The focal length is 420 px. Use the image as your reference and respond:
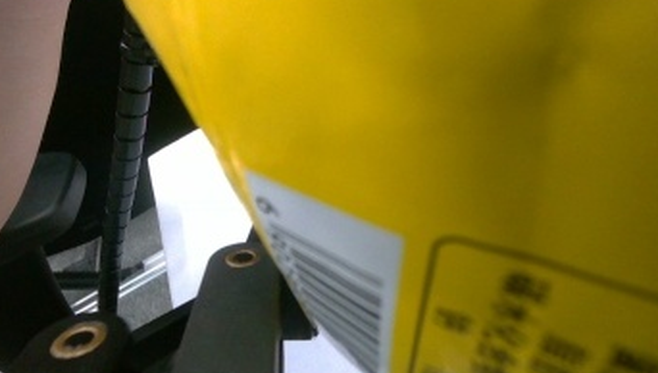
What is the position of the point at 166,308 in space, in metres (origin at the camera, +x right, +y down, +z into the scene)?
(-0.432, 0.325, 1.136)

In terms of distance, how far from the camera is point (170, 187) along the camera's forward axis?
369mm

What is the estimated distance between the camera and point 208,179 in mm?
358

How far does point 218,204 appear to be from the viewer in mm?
333

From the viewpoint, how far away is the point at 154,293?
1178mm

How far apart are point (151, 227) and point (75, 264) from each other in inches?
9.78

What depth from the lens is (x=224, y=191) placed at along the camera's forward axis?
0.341 meters

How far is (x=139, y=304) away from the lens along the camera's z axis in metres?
1.172

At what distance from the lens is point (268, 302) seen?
82 mm

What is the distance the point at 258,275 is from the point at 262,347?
20 millimetres

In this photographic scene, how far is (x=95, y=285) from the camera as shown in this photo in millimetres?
1222

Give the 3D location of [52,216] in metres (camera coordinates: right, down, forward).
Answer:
(-0.167, 0.018, 0.257)

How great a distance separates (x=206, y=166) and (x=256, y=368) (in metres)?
0.322

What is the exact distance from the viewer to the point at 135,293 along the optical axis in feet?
3.944

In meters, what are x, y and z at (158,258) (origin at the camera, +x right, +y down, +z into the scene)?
(-0.502, 0.212, 1.257)
